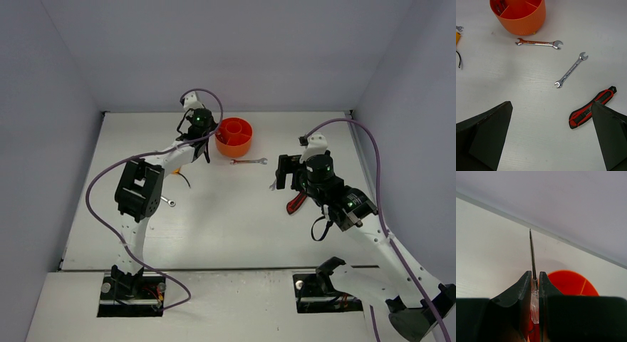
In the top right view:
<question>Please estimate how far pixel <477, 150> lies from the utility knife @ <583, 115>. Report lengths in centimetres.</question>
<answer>30.8</answer>
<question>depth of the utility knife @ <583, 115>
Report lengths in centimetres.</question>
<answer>35.4</answer>
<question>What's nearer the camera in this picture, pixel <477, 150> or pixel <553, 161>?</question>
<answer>pixel <477, 150></answer>
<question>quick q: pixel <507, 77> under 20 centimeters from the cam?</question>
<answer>No</answer>
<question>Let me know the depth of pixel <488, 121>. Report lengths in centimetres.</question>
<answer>9.8</answer>
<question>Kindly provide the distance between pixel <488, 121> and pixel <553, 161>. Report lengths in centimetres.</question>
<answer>31.5</answer>
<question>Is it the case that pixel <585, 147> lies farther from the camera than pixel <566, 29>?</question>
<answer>No</answer>
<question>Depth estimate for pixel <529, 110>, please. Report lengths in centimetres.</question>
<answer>39.5</answer>
